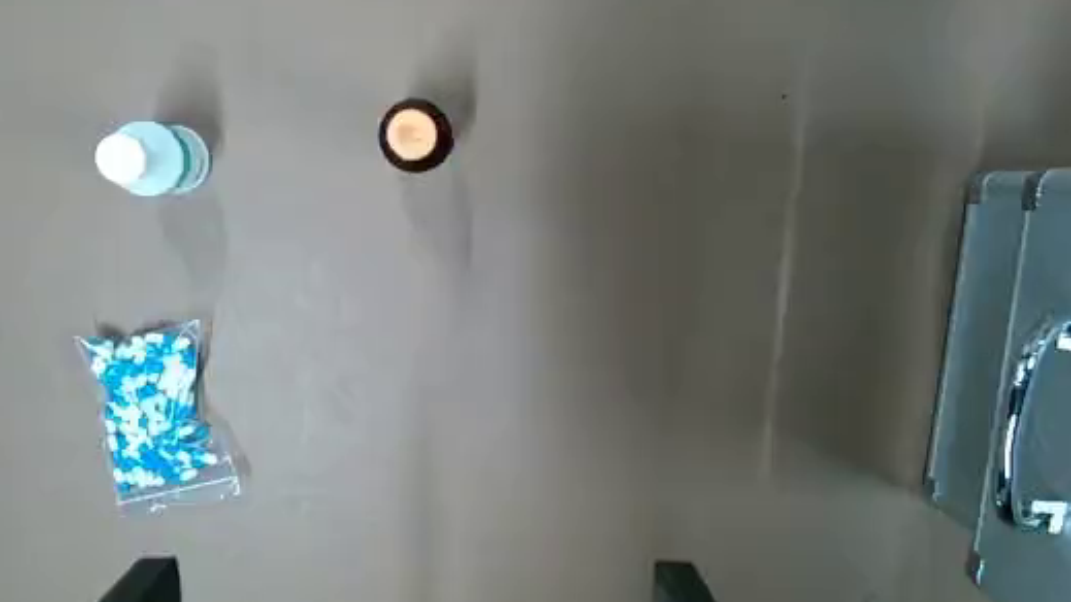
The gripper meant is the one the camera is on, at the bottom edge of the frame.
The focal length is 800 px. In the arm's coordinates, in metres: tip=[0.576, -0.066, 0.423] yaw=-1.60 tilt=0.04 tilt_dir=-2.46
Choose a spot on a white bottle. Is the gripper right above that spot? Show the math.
White bottle: pixel (151, 159)
Where the gripper would land: (446, 292)
Error right in the image: about -0.172 m
Error up in the image: about 0.093 m
Image right, in the arm's axes = (cos(yaw), sin(yaw)) = (cos(-1.60), sin(-1.60)) = (-0.029, -1.000)
Image up, in the arm's axes = (-sin(yaw), cos(yaw)) = (1.000, -0.029)
Move = error right * image right + error up * image up = -0.172 * (-0.029, -1.000) + 0.093 * (1.000, -0.029) = (0.098, 0.169) m
Goal = tip + move = (0.576, -0.066) + (0.098, 0.169) = (0.674, 0.103) m
Distance to move = sqrt(0.098^2 + 0.169^2) = 0.195 m
Lined up (within 0.02 m)? 0.195 >= 0.02, so no
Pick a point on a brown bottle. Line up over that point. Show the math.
Brown bottle: pixel (415, 132)
Where the gripper would land: (446, 292)
Error right in the image: about -0.015 m
Error up in the image: about 0.106 m
Image right, in the arm's axes = (cos(yaw), sin(yaw)) = (cos(-1.60), sin(-1.60)) = (-0.029, -1.000)
Image up, in the arm's axes = (-sin(yaw), cos(yaw)) = (1.000, -0.029)
Move = error right * image right + error up * image up = -0.015 * (-0.029, -1.000) + 0.106 * (1.000, -0.029) = (0.106, 0.012) m
Goal = tip + move = (0.576, -0.066) + (0.106, 0.012) = (0.682, -0.054) m
Distance to move = sqrt(0.106^2 + 0.012^2) = 0.107 m
Lined up before moving (within 0.02 m)? 0.107 >= 0.02, so no
